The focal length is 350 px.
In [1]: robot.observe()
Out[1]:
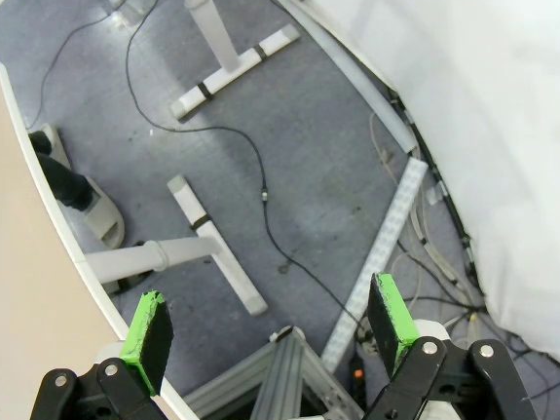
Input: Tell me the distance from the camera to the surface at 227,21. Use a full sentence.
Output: The surface at 227,21 lies at roughly 123.4 centimetres from the camera.
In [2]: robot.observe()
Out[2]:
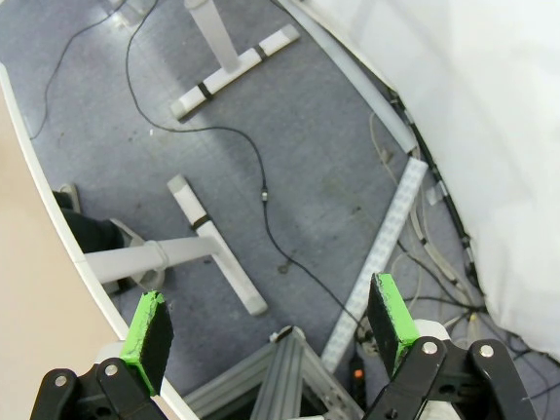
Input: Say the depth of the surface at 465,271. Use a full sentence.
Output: The surface at 465,271 lies at roughly 102.9 centimetres from the camera.
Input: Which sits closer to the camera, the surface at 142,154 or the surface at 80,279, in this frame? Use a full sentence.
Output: In the depth comparison of the surface at 142,154 and the surface at 80,279, the closer one is the surface at 80,279.
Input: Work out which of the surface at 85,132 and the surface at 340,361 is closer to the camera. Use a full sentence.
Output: Comparing the surface at 85,132 with the surface at 340,361, the nearer to the camera is the surface at 340,361.
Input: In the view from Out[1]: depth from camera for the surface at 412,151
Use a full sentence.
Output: The surface at 412,151 lies at roughly 109.8 centimetres from the camera.
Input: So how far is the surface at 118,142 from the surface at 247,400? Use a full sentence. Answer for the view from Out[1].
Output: Between the surface at 118,142 and the surface at 247,400, the distance is 102.6 centimetres.
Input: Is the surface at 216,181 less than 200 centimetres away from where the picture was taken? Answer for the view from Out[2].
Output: Yep
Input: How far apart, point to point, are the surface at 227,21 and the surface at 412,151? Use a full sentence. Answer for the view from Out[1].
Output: Measured point to point, the surface at 227,21 and the surface at 412,151 are 85.3 centimetres apart.
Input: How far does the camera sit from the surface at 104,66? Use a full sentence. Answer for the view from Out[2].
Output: The camera sees the surface at 104,66 at a depth of 128.1 centimetres.
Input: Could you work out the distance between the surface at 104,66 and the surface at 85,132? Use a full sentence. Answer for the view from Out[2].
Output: The surface at 85,132 lies at a distance from the surface at 104,66 of about 29.2 centimetres.
